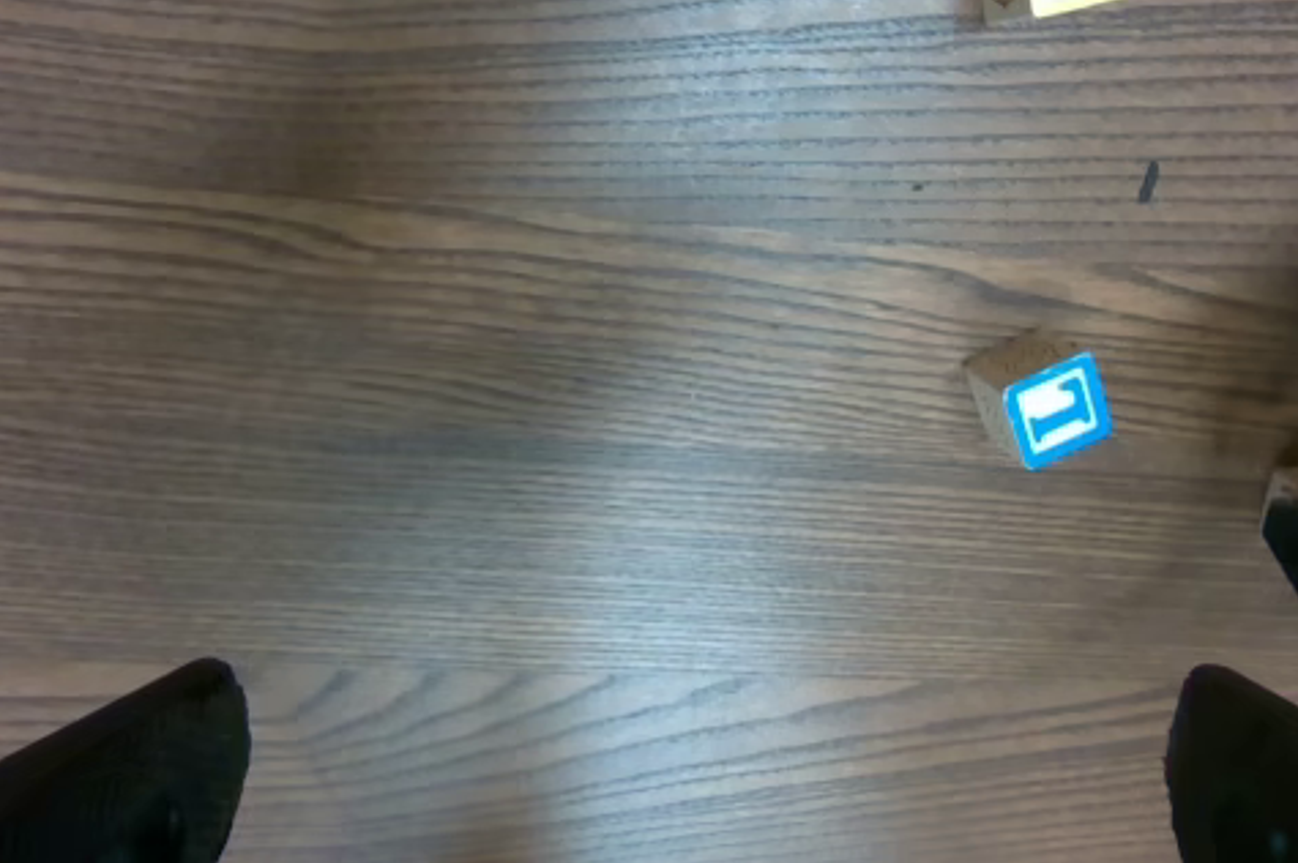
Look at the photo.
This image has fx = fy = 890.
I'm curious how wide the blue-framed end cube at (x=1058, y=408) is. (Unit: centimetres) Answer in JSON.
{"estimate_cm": 3.0}
